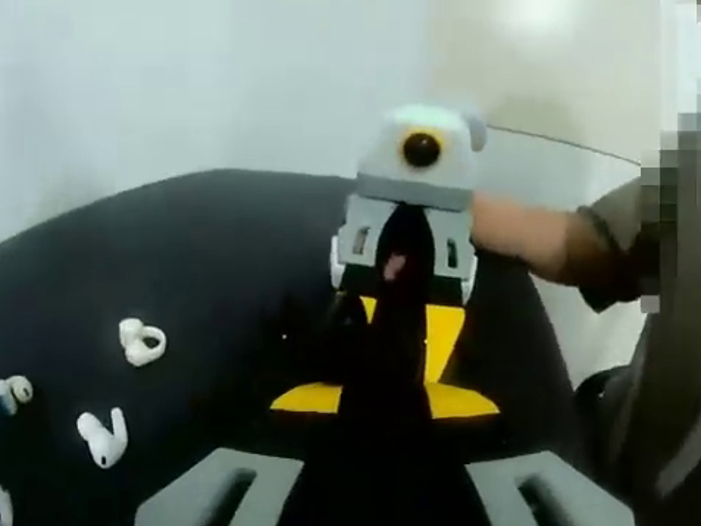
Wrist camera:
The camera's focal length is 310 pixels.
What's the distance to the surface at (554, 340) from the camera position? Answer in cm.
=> About 16.4 cm.
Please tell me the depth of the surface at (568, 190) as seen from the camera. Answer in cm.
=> Maybe 54.3 cm.
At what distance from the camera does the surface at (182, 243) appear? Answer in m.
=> Close to 0.284 m.
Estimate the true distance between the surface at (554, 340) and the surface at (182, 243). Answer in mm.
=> It comes to 331 mm.
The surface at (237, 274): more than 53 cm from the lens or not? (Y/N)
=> N
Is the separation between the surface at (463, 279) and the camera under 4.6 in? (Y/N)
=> N
